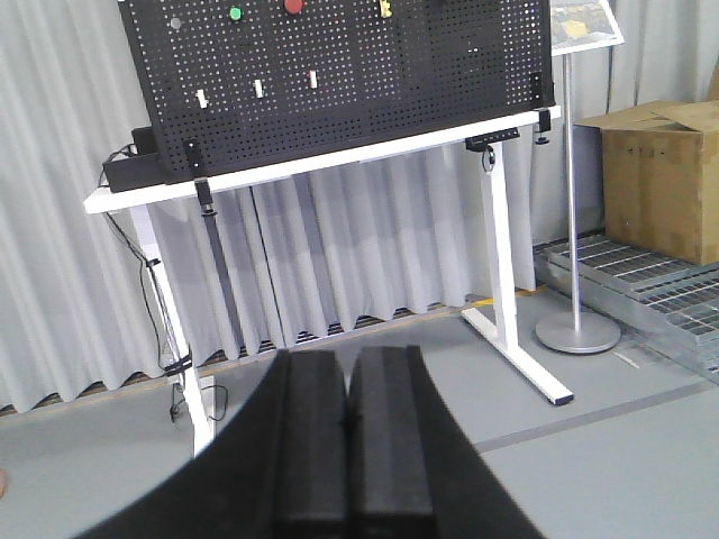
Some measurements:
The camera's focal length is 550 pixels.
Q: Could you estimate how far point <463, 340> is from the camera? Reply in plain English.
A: Relative to the camera, point <463, 340> sits at a depth of 2.04 m.
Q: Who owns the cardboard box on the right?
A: I can't tell from the photo who owns the cardboard box.
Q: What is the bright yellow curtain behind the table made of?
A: The curtain behind the table isn't bright yellow; it's a pale whitish grey, and I can't be sure what it's made of.
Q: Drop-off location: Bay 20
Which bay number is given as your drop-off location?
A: The drop-off location is Bay 20.
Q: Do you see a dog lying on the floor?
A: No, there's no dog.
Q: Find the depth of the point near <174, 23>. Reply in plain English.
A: The z-distance from the camera to the point near <174, 23> is 1.18 m.
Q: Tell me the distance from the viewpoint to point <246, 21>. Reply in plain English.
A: From the lens, point <246, 21> is about 1.21 m away.
